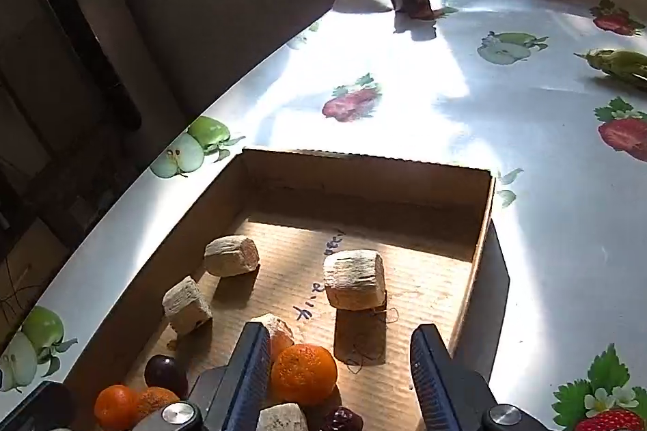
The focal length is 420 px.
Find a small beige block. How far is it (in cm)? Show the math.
Position in the image: (352, 275)
Opposite edges: (351, 250), (357, 310)
Size in pixels = √((357 − 351)² + (310 − 250)²) = 60 px
Actual size ≈ 3.3 cm
Depth = focal length × actual size ÷ size in pixels = 420 × 3.3 ÷ 60 = 23.1 cm
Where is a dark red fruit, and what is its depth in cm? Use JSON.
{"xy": [341, 426], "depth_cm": 18.0}
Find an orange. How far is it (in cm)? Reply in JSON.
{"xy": [303, 371], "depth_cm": 19.5}
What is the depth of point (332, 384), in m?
0.20
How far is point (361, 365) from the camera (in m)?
0.22
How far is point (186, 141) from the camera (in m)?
0.40
